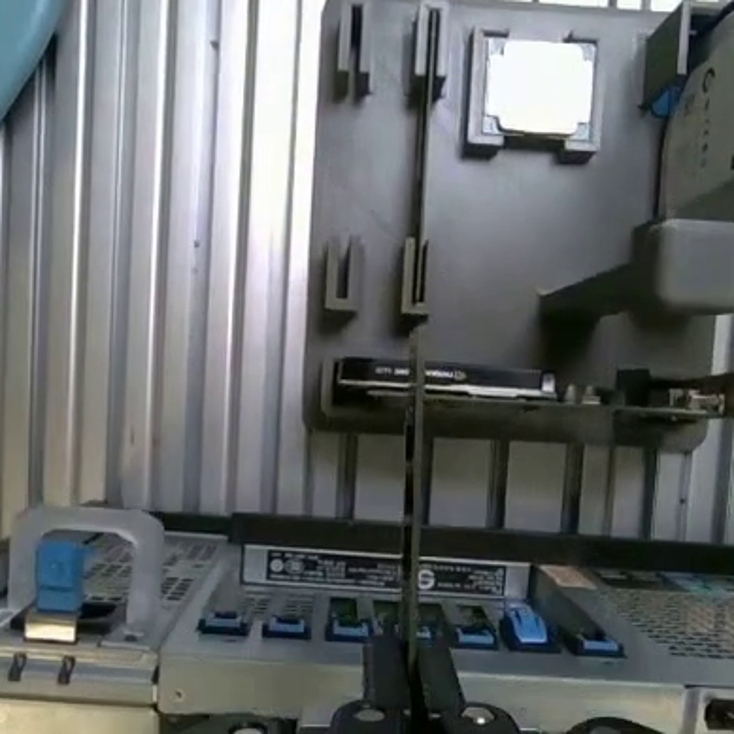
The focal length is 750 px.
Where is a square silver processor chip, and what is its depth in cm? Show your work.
Position in the image: (540, 82)
Opposite edges: (487, 85), (593, 91)
Size in pixels = √((593 - 487)² + (91 - 85)²) = 106 px
Actual size ≈ 5.1 cm
Depth = focal length · actual size / size in pixels = 750 · 5.1 / 106 = 36.1 cm
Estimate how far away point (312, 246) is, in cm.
37.3
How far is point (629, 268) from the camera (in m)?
0.260
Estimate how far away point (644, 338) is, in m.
0.375
